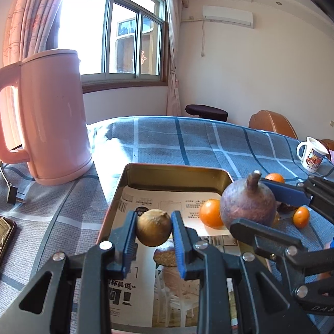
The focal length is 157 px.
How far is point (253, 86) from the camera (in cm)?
173.9
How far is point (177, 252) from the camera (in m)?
0.083
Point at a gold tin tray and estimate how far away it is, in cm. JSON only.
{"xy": [173, 171], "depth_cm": 22.2}
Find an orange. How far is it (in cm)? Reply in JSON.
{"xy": [210, 213], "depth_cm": 17.0}
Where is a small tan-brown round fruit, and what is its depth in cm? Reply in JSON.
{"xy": [151, 231], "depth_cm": 10.0}
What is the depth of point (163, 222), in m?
0.104
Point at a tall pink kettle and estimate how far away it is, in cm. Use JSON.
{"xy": [55, 115], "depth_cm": 20.1}
